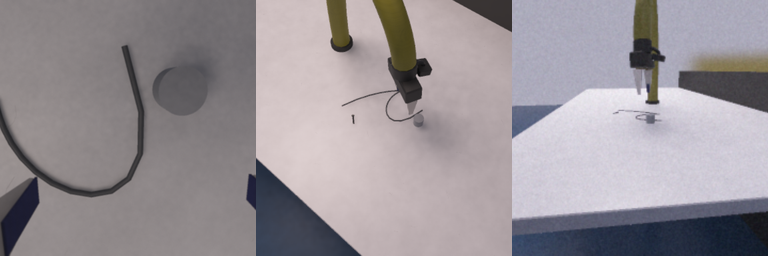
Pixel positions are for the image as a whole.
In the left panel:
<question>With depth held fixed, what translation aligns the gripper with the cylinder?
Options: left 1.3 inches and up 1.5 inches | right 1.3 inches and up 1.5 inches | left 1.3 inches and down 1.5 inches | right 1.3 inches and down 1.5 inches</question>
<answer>right 1.3 inches and up 1.5 inches</answer>
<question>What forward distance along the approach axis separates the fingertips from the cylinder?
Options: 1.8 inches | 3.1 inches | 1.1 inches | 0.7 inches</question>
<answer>3.1 inches</answer>
